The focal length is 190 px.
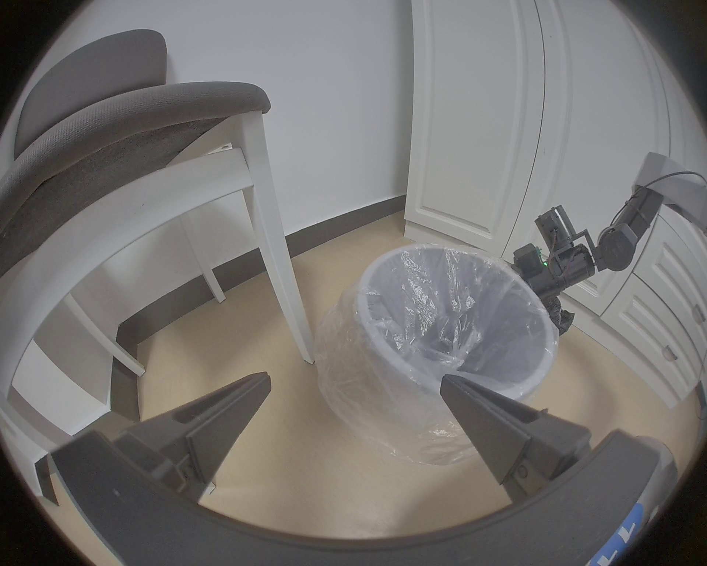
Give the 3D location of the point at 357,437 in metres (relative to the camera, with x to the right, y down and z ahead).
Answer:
(0.007, 0.263, 0.270)

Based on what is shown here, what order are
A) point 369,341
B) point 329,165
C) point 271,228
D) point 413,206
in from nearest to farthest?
point 369,341 → point 271,228 → point 329,165 → point 413,206

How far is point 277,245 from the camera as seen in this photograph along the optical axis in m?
0.209

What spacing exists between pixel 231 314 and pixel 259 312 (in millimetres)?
91

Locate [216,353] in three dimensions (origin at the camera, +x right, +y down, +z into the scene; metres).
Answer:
(-0.334, 0.172, 0.388)

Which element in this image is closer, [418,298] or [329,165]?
[418,298]

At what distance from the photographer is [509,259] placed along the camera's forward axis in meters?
0.506

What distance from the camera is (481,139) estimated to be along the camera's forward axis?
1.296 ft

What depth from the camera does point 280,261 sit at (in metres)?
0.221

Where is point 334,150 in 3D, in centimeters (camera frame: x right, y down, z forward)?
(-6.8, -48.6, 60.7)

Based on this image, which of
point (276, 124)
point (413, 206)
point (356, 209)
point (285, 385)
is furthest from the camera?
point (356, 209)

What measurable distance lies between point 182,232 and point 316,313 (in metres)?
0.430

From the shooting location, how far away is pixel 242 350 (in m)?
0.400

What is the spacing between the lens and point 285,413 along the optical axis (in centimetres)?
30.0

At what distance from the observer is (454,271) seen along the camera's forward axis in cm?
26.7

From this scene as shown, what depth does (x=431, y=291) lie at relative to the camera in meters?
0.271

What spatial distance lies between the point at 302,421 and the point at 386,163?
1010 mm

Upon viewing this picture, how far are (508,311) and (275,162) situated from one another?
2.186ft

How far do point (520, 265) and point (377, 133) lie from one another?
78.4 centimetres

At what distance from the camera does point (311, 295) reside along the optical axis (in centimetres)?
54.9

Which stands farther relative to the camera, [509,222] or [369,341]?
[509,222]

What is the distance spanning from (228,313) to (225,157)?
0.486 meters

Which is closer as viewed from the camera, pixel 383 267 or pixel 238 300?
pixel 383 267
